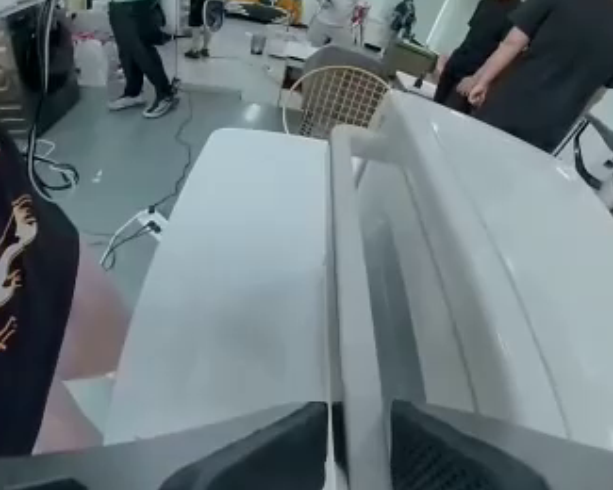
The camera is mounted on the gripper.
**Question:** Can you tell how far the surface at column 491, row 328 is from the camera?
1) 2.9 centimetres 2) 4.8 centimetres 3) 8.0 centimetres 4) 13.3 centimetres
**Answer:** 3

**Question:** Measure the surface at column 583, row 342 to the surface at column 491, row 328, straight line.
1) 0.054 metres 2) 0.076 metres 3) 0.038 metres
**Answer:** 1

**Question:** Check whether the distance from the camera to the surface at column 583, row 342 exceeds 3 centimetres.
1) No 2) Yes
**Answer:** 2

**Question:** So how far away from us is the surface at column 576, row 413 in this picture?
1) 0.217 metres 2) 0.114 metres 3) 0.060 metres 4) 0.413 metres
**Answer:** 3

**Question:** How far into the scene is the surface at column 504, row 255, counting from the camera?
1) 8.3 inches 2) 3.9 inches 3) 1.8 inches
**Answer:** 2

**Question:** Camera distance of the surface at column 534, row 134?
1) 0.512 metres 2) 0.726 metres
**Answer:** 2

